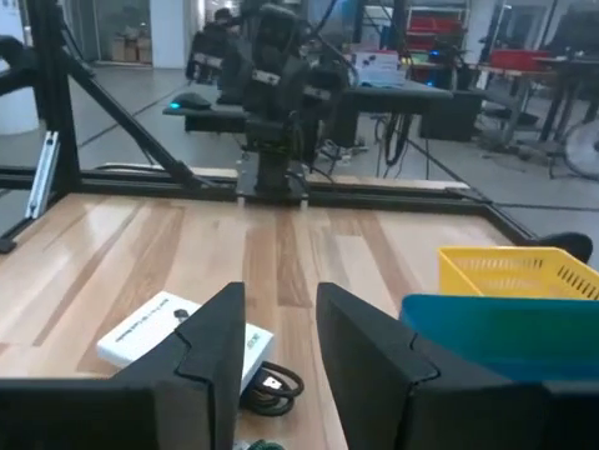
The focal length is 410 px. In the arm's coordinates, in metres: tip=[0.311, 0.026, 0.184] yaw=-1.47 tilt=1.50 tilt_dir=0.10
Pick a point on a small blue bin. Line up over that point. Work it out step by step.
Small blue bin: at (539, 339)
Going straight down, the gripper lands: below the picture
Error right in the picture ≈ 0.273 m
Error up in the picture ≈ 0.203 m
Picture right, in the arm's axes = (cos(yaw), sin(yaw)) = (cos(-1.47), sin(-1.47)) = (0.101, -0.995)
Picture up, in the arm's axes = (-sin(yaw), cos(yaw)) = (0.995, 0.101)
Move = error right · picture right + error up · picture up = 0.273 · (0.101, -0.995) + 0.203 · (0.995, 0.101) = (0.230, -0.251) m
Goal = tip + move = (0.311, 0.026) + (0.230, -0.251) = (0.541, -0.225) m
Length of the move = √(0.230² + (-0.251)²) = 0.340 m
Already lined up (within 0.02 m)? 0.340 ≥ 0.02, so no
